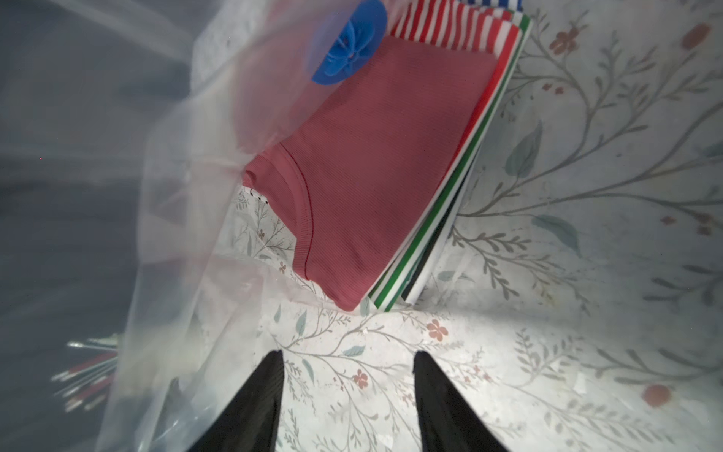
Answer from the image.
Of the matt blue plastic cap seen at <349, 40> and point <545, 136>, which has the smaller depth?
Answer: the matt blue plastic cap seen at <349, 40>
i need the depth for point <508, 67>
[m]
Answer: about 0.14 m
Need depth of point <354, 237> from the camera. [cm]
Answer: about 19 cm
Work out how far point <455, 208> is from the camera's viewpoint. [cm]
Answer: about 18 cm
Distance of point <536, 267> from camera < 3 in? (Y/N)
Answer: N
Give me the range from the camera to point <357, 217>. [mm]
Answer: about 189 mm
